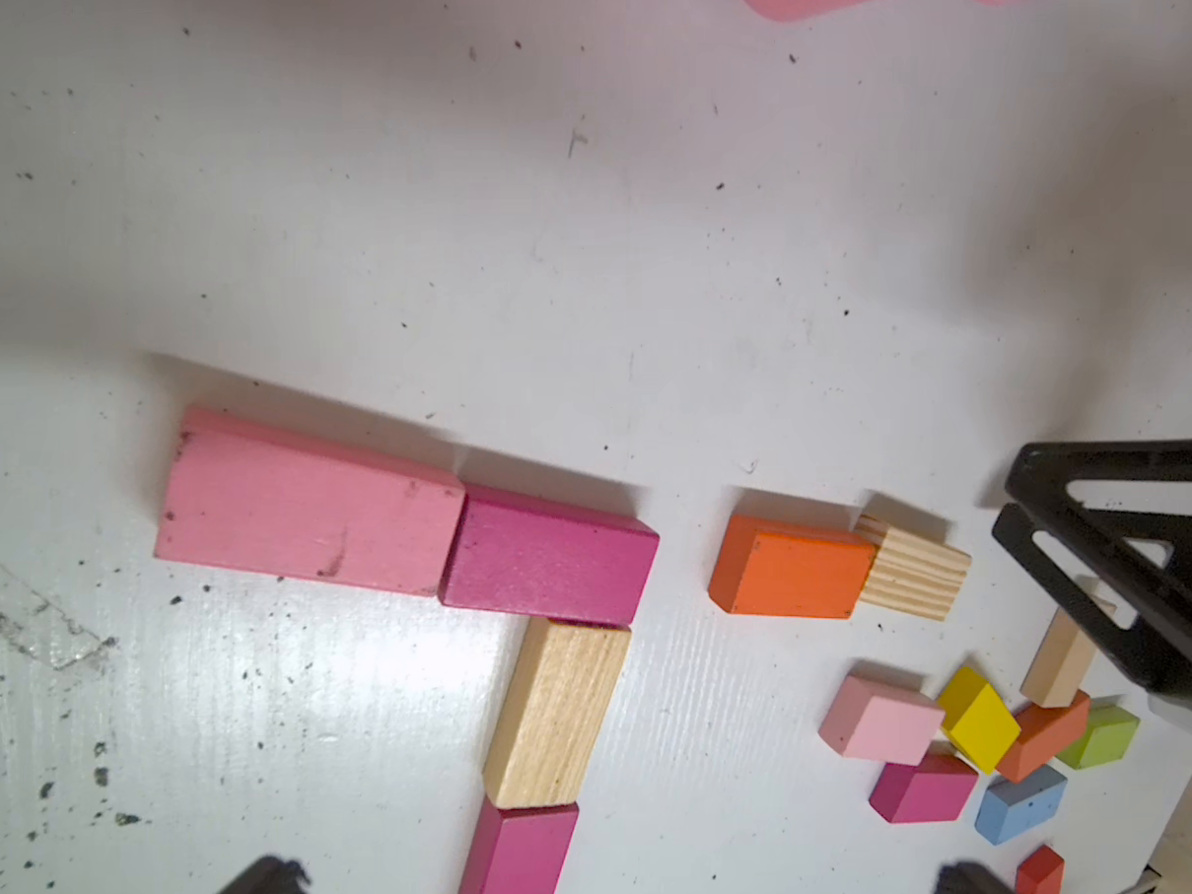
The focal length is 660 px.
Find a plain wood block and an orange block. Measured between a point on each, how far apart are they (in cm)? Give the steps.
Plain wood block: at (570, 658), depth ≈ 19.8 cm
Orange block: at (787, 568), depth ≈ 22.8 cm
Difference in the image plane ≈ 7.6 cm
Depth difference = 22.8 − 19.8 = 3.0 cm
Straight-line distance = √(difference in the image plane² + depth difference²) = √(7.6² + 3.0²) = 8.2 cm
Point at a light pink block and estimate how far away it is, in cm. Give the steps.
Location: (878, 724)
Edge pixels: (873, 759), (891, 686)
Span in pixels = √((891 − 873)² + (759 − 686)²) = 75 px
Actual span ≈ 3.3 cm
Depth = focal length × actual span / span in pixels = 660 × 3.3 / 75 = 29.0 cm
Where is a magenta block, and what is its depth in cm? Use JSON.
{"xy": [518, 852], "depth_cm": 21.3}
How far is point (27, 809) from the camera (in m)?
0.154
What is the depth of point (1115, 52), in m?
0.238
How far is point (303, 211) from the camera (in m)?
0.141
